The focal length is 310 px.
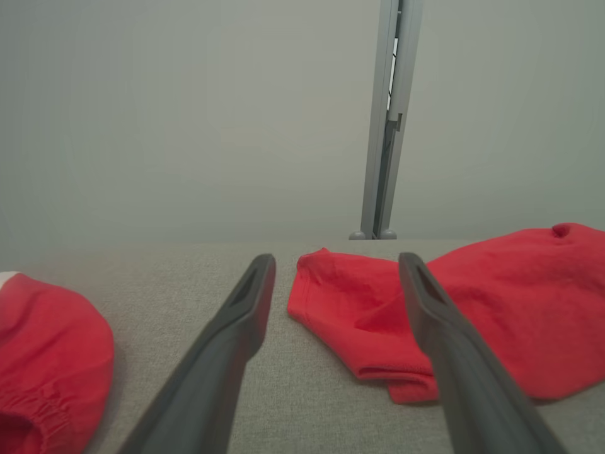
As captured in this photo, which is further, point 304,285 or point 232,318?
point 304,285

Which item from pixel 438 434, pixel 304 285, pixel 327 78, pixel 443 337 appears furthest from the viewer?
pixel 327 78

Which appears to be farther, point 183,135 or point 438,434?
point 183,135

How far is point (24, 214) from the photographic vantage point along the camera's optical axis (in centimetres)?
71.2

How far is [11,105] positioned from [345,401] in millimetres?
778

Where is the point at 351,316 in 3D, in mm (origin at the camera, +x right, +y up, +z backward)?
(42, -77, -259)

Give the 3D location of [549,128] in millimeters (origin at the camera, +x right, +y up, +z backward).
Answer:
(527, 214, -597)

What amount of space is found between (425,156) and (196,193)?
49.1cm

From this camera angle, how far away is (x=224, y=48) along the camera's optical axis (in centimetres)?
56.5

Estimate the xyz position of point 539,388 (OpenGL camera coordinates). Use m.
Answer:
(0.156, -0.107, -0.178)

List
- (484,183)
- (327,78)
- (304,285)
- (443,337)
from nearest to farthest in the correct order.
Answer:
(443,337) → (304,285) → (327,78) → (484,183)

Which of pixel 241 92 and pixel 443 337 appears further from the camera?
pixel 241 92

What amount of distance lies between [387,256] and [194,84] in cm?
47.3

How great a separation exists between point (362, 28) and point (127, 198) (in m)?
0.571

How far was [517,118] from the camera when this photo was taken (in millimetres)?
595

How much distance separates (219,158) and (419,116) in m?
0.412

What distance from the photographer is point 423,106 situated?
0.601 metres

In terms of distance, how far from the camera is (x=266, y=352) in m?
0.236

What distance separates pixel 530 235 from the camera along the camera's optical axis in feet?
0.847

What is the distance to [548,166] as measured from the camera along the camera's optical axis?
2.073ft

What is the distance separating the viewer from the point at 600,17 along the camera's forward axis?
1.658ft

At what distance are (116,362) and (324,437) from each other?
0.161 metres

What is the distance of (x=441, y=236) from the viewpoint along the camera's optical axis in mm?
722
